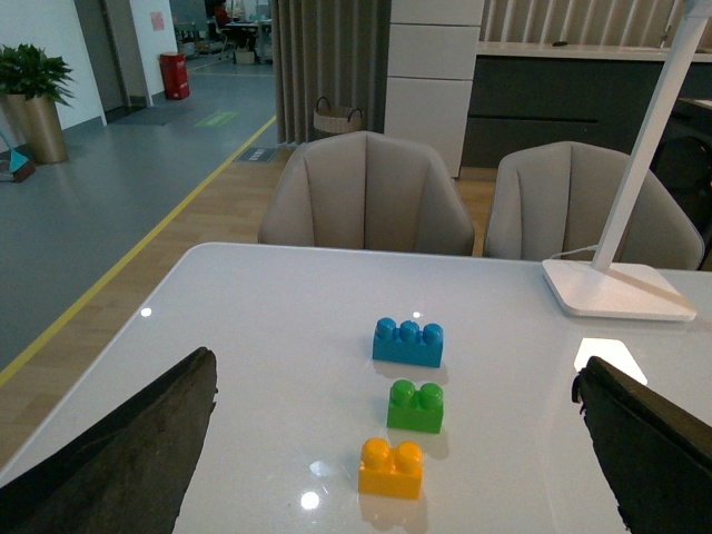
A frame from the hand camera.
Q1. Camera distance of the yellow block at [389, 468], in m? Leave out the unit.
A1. 0.430

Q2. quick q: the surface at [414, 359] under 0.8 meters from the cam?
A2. Yes.

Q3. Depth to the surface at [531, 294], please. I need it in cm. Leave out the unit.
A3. 79.0

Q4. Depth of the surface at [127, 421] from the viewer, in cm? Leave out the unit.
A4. 7.3

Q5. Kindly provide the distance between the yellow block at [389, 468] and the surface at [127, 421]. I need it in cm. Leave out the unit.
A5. 40.0

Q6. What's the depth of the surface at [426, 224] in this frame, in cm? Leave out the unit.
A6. 100.1

